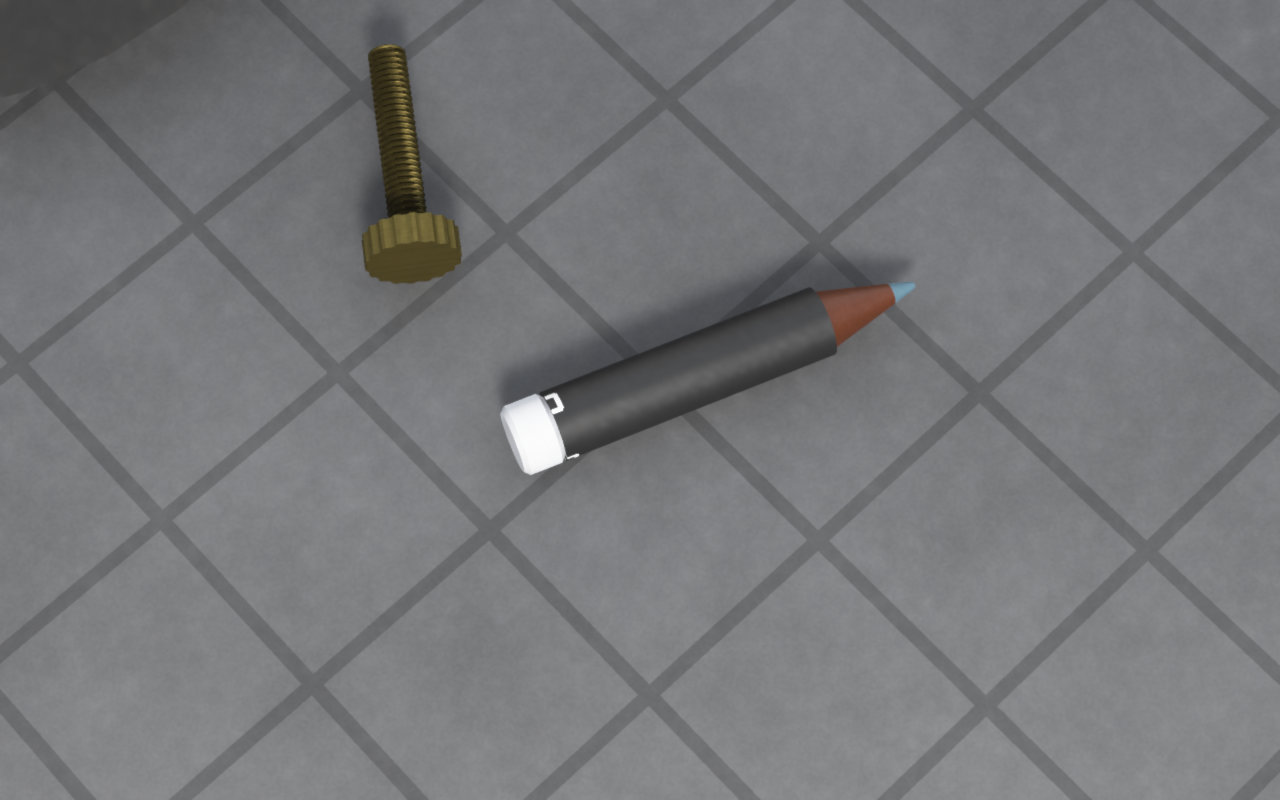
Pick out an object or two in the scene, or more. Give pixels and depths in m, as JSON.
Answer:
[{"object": "marker", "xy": [689, 372], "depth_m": 0.476}]

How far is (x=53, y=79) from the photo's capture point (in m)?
0.494

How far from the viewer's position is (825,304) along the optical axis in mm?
482

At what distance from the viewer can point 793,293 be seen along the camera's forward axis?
1.595 feet

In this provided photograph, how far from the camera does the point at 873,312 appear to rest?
0.486 metres

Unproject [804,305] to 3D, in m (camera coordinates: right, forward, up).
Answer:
(0.032, 0.481, 0.018)

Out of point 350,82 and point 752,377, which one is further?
point 350,82

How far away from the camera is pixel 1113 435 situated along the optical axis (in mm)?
487

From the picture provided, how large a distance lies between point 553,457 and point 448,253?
0.047m

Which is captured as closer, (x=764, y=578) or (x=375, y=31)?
(x=764, y=578)

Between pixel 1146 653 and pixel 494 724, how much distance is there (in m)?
0.124

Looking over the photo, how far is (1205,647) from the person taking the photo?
47.1 cm

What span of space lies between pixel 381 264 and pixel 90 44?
7.5 centimetres

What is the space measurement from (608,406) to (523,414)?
0.053 feet

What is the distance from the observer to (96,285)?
19.57 inches

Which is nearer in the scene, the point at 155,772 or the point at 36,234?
the point at 155,772

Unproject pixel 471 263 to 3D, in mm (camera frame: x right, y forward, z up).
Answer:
(-34, 499, 27)

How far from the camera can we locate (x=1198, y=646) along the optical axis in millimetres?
471
